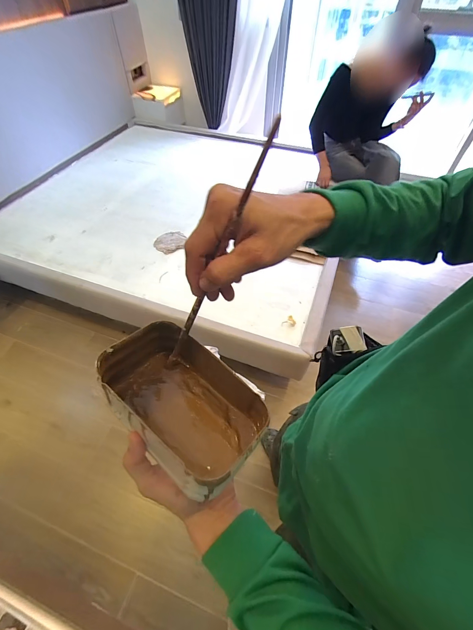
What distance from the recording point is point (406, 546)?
218 millimetres

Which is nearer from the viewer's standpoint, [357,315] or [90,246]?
[90,246]

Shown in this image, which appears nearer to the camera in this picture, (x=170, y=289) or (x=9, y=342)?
(x=170, y=289)

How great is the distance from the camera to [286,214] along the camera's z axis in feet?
0.77

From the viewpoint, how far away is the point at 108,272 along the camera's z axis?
4.769ft

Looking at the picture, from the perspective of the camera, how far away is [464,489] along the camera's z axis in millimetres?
205

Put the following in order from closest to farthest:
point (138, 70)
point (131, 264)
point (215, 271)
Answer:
point (215, 271) → point (131, 264) → point (138, 70)

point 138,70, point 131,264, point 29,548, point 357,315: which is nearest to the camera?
point 29,548

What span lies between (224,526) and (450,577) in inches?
7.49

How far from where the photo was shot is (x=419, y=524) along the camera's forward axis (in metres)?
0.22

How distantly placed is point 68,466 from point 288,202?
151.6cm

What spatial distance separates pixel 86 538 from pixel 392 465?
1.37 meters

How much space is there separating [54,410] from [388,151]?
95.09 inches

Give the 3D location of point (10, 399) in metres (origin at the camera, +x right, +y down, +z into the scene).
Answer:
(-1.110, 0.417, 1.420)

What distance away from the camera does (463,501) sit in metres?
0.20

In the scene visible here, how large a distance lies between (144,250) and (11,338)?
0.90m

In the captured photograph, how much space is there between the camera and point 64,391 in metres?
1.46

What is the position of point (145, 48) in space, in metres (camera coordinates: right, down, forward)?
(-0.650, -1.908, 2.064)

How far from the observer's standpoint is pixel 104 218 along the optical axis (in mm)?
1627

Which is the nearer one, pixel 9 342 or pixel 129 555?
pixel 129 555

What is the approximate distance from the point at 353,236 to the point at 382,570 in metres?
0.29

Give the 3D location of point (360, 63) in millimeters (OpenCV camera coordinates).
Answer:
(659, -1332, 1528)

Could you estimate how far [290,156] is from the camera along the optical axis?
2404mm
